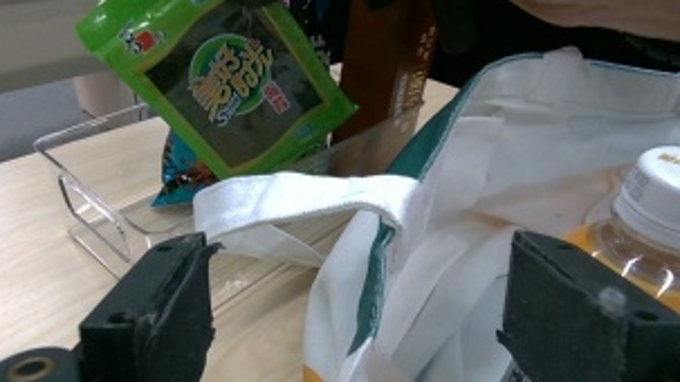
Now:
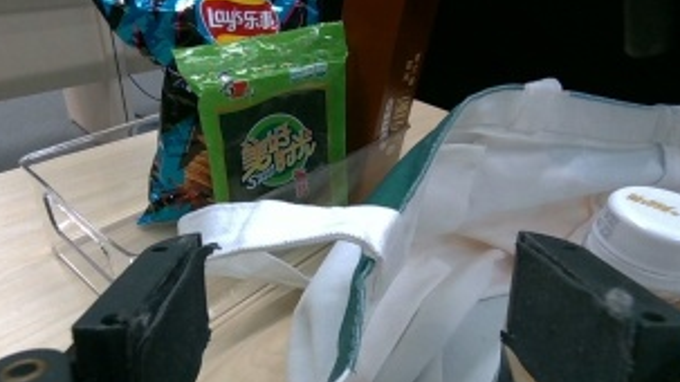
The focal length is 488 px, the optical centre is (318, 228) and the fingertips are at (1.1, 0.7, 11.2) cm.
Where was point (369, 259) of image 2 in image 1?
[388, 228]
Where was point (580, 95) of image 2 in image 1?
[601, 64]
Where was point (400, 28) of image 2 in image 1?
out of view
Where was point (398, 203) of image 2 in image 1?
[417, 172]
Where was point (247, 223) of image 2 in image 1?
[264, 195]
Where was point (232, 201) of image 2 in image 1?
[247, 174]
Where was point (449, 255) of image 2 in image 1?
[466, 231]
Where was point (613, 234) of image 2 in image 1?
[644, 196]
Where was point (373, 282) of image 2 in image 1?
[393, 251]
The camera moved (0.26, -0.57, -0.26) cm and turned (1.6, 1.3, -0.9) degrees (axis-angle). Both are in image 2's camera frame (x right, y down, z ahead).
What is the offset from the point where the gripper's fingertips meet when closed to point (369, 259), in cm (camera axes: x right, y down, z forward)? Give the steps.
Match in image 1: (388, 228)
Lens distortion: small
Corrected for the turn = (388, 228) rotated by (-1.6, -1.3, 0.9) degrees = (377, 243)
Disparity in y = 243 - 259 = -16 px
Pixels from centre = 243 - 228 = 15 px
Depth = (focal length * move down - pixels from centre * move ahead) / disparity = (488 * (-0.57) - 15 * (-0.26)) / (-16) = (-278.16 - (-3.9)) / (-16) = -274.26 / (-16) = 17.1 cm
Right of the camera = (x - centre x) * depth / focal length = (369 - 318) * 17.1 / 488 = 1.8 cm
Down from the camera = (y - centre y) * depth / focal length = (259 - 228) * 17.1 / 488 = 1.1 cm
Offset = (right, down, depth) - fingertips = (1.8, 1.1, 17.1) - (1.1, 0.7, 11.2) = (0.7, 0.4, 5.9) cm
Is that point where the fingertips would close? no
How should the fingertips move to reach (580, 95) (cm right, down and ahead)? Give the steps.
Match in image 1: (601, 64)
Lens distortion: small, but there's too little parallax to triangulate reliably
Estimated depth: about 29.0 cm
Right of the camera: about 15.7 cm
Down from the camera: about -8.0 cm
Offset = (right, down, depth) - fingertips = (15.7, -8.0, 29.0) - (1.1, 0.7, 11.2) = (14.6, -8.7, 17.8) cm
Is that point where the fingertips would close? no
